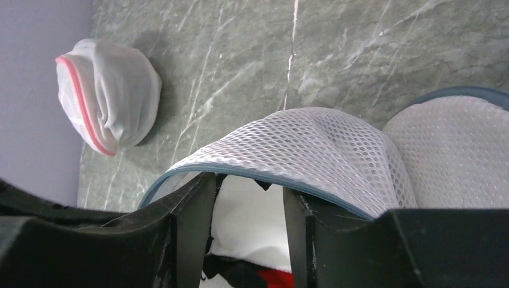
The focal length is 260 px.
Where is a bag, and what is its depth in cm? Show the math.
Position in the image: (108, 77)
Opposite edges: (77, 43), (142, 139)
Apparent size = √((142 − 77)² + (139 − 43)²) = 116 px
Real size ≈ 15.4 cm
Distance = focal length × real size ÷ apparent size = 260 × 15.4 ÷ 116 = 34.5 cm
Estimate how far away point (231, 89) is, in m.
0.310
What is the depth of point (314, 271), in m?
0.060
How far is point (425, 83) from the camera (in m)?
0.195
